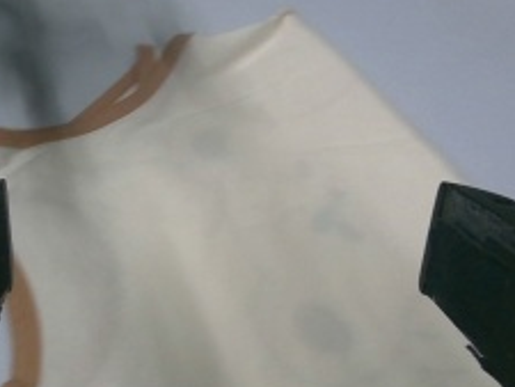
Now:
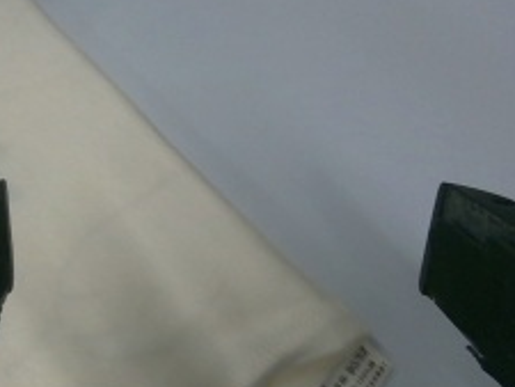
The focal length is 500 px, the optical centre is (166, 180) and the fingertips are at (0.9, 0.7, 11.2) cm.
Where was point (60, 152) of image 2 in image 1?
[394, 207]
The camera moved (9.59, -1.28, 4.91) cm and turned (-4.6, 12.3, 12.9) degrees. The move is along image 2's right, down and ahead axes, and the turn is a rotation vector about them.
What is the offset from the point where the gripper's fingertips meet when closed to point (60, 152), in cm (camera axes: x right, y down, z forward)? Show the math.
Match in image 1: (394, 207)
Lens distortion: small
With the camera's turn undone = (394, 207) rotated by (4.6, -12.3, -12.9) degrees = (271, 130)
Shift in x = 271 - 60 = 211 px
Pixels from centre = 271 - 166 = 105 px
Depth = (focal length * move right - pixels from centre * move ahead) / shift = (500 * 9.59 - 105 * 4.91) / 211 = (4795 - 515.55) / 211 = 4279.45 / 211 = 20.3 cm
Right of the camera = (x - centre x) * depth / focal length = (60 - 166) * 20.3 / 500 = -4.3 cm
Down from the camera = (y - centre y) * depth / focal length = (152 - 180) * 20.3 / 500 = -1.1 cm
From the fingertips = (right, down, depth) - fingertips = (-4.3, -1.1, 20.3) - (0.9, 0.7, 11.2) = (-5.2, -1.8, 9.1) cm
Between the fingers? no
